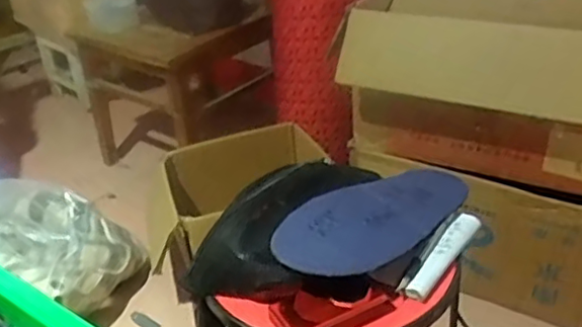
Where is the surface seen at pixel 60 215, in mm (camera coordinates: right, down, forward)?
(-476, 106, 1317)

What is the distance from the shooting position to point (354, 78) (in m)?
1.470

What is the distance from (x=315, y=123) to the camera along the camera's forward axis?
1590 millimetres

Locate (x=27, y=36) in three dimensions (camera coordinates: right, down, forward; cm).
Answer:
(-110.4, -53.1, 268.1)

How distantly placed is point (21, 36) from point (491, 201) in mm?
2193

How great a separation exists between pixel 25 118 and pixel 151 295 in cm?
140.4

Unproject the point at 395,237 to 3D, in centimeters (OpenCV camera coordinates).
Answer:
(10.9, 7.7, 66.5)

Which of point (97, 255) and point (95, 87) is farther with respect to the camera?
point (95, 87)

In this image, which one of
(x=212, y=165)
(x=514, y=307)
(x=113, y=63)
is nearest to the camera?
(x=514, y=307)

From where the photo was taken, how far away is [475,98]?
1.342 metres

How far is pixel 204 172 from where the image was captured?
156.0 centimetres

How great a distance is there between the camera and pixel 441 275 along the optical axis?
25.59 inches

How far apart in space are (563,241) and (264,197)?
66.3 cm

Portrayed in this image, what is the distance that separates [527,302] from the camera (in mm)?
1206

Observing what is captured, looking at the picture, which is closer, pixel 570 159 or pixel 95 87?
pixel 570 159

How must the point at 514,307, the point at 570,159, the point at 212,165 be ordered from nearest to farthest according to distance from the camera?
the point at 570,159
the point at 514,307
the point at 212,165

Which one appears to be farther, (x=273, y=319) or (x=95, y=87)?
(x=95, y=87)

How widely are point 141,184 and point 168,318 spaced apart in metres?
0.528

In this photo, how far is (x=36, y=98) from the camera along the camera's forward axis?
7.907 feet

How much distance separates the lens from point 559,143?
106.9cm

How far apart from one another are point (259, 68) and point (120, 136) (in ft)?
1.694

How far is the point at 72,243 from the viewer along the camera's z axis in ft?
4.087

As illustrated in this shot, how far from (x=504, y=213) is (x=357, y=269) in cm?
64.0
